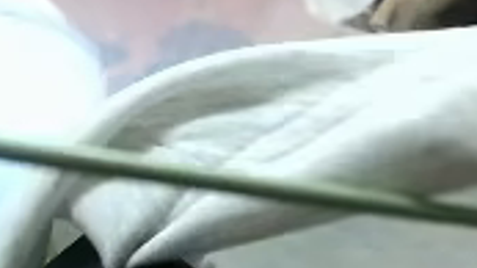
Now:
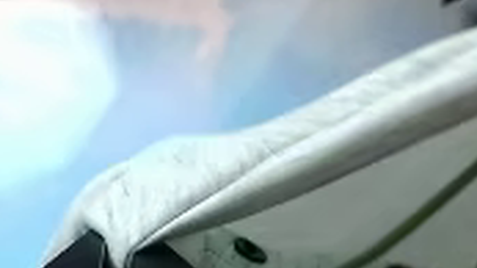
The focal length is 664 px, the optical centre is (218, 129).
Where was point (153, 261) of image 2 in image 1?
on the gripper
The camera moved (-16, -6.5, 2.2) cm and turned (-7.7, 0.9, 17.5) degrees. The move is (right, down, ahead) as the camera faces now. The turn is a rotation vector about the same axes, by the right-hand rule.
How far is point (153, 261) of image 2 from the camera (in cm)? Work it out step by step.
In image 1: it moves with the camera, so can't triangulate
Depth ≈ 13.6 cm
